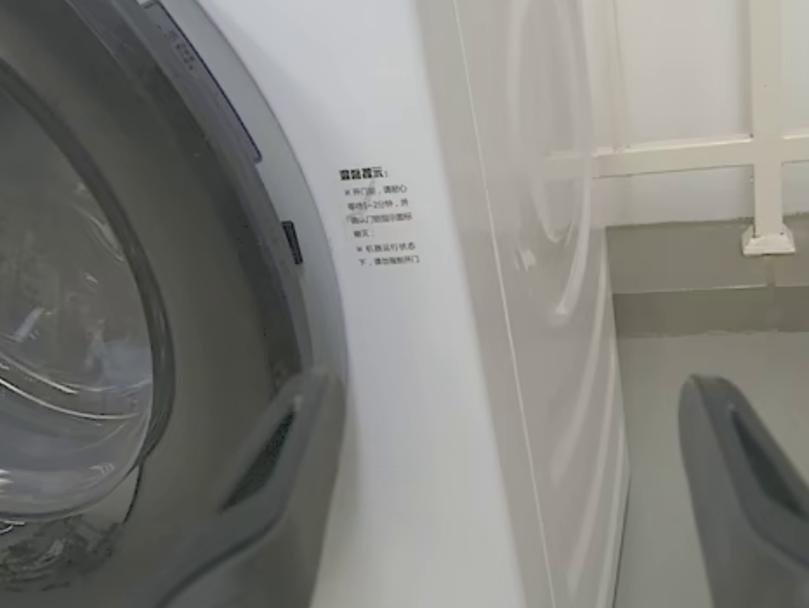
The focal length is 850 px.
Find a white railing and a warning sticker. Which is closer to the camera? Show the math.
White railing: pixel (636, 157), depth ≈ 110.6 cm
Warning sticker: pixel (374, 195), depth ≈ 36.6 cm
Depths: 36.6 < 110.6
Closer to the camera: warning sticker
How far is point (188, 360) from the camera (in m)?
0.374
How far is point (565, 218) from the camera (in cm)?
57.8
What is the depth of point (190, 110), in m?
0.330
